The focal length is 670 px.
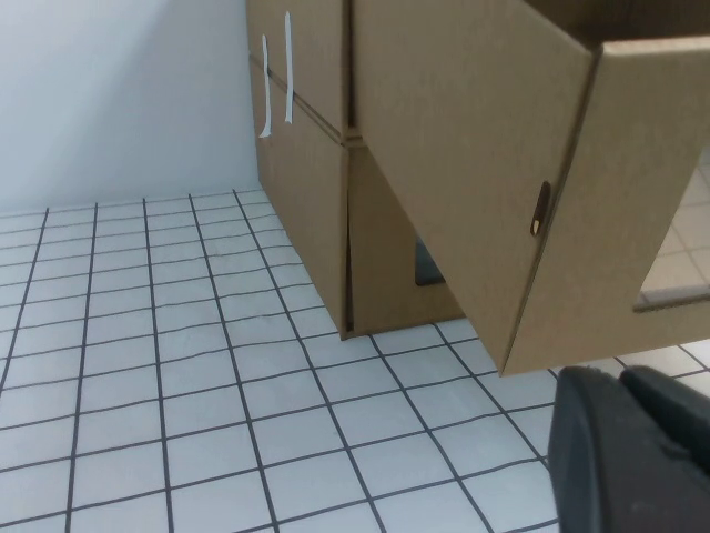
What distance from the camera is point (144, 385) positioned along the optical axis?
424mm

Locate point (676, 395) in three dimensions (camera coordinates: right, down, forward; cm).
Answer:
(4.9, 1.8, 10.1)

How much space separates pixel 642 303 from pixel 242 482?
21.3 cm

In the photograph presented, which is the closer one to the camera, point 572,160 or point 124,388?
point 572,160

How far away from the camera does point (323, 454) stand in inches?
14.46

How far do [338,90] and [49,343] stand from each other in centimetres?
26.3

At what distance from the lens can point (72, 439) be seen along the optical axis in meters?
0.381

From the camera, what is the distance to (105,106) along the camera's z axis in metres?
0.656

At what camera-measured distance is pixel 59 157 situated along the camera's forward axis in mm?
669

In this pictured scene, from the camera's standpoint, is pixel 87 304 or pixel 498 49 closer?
pixel 498 49

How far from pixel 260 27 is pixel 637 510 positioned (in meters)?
0.581

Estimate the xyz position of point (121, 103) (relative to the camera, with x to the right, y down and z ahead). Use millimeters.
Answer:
(-220, -167, 659)

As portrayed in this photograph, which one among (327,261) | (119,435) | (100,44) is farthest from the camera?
(100,44)

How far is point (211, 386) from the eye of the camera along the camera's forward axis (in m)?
0.422

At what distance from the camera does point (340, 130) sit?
40.5cm

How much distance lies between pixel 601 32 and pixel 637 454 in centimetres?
50.8

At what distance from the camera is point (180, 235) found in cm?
62.7

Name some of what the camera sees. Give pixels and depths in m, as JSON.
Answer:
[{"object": "tabletop", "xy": [168, 368], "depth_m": 0.440}]
